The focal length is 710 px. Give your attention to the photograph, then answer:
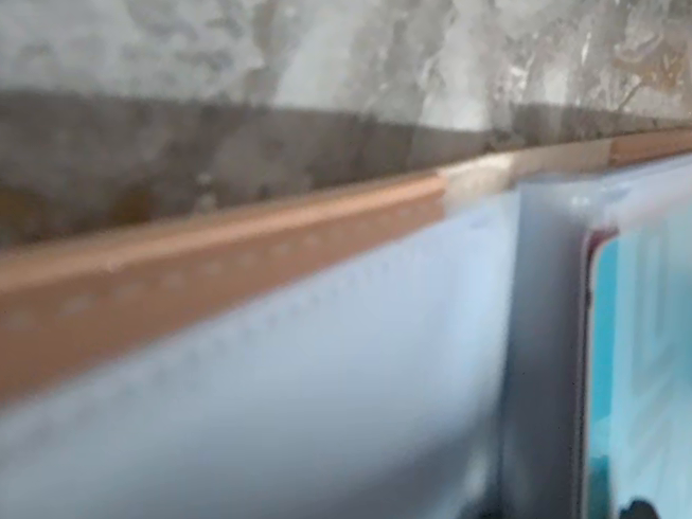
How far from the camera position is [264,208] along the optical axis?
7.1 cm

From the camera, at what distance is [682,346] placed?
0.115 m

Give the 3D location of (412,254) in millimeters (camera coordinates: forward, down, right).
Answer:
(79, -1, 8)

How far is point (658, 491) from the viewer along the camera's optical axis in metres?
0.111

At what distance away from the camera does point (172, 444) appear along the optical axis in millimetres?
64

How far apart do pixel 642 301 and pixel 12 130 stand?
0.078 m

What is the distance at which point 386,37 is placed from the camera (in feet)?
0.248

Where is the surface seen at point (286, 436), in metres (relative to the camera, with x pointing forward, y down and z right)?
(0.071, 0.014, -0.004)

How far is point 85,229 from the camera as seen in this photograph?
62 millimetres

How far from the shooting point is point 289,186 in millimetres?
72

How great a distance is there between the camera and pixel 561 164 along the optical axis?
0.099 meters

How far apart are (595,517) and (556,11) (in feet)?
0.206

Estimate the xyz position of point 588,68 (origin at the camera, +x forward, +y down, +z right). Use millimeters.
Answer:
(100, -26, 36)

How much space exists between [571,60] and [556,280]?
1.25 inches

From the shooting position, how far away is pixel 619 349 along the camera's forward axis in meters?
0.094

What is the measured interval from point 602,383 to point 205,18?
2.42 inches

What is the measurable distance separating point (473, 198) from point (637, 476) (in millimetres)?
49
